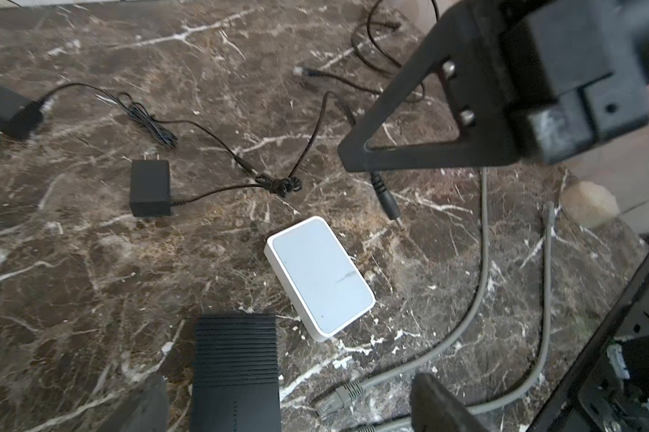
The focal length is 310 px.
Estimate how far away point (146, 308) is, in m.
0.270
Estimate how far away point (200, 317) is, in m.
0.276
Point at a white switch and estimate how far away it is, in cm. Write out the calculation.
Position in the image: (318, 276)
Opposite edges: (286, 228), (348, 325)
Size in the image = √((348 − 286)² + (325 − 228)²) = 115 px
Real size ≈ 10.4 cm
Depth = focal length × real size ÷ size in the image = 310 × 10.4 ÷ 115 = 28.0 cm
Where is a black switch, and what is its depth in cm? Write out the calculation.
Position in the image: (232, 396)
Opposite edges: (191, 403), (279, 403)
Size in the image = 279 − 191 = 88 px
Real size ≈ 6.5 cm
Depth = focal length × real size ÷ size in the image = 310 × 6.5 ÷ 88 = 22.9 cm
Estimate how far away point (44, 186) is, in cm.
30.2
